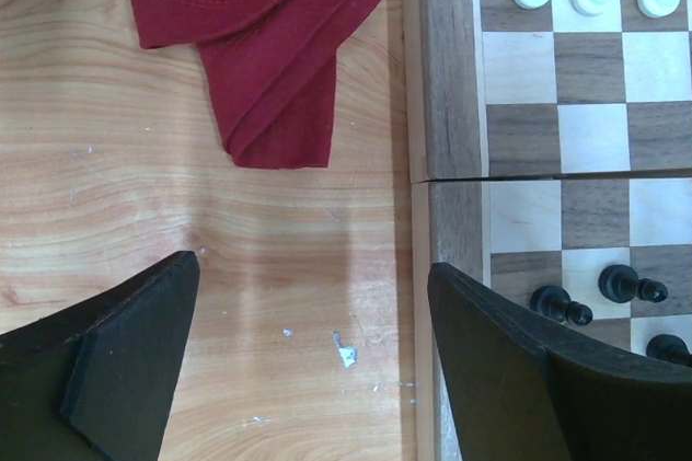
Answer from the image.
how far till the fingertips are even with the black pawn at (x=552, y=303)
0.4 in

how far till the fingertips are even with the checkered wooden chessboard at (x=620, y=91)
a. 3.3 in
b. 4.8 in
a. 3.3 in

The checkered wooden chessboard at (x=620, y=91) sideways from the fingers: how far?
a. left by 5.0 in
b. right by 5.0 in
b. right by 5.0 in

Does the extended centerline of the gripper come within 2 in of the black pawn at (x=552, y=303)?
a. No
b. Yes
a. No

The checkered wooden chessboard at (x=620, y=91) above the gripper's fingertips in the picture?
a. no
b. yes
b. yes

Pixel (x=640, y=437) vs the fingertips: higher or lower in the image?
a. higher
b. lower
b. lower

